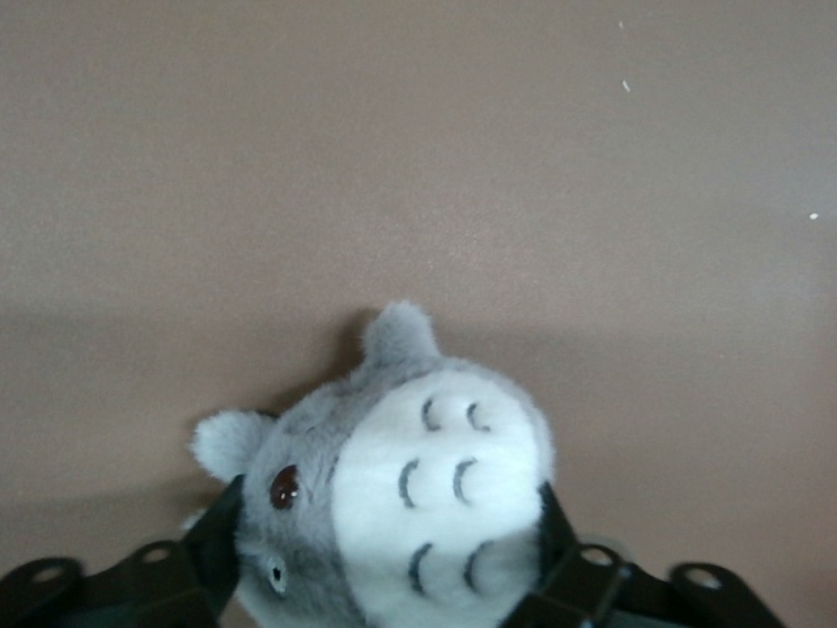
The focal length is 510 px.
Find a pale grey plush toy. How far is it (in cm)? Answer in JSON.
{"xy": [390, 516], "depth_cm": 11.3}
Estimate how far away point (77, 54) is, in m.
0.138
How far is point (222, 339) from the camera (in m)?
0.155
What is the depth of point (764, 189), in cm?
23.6
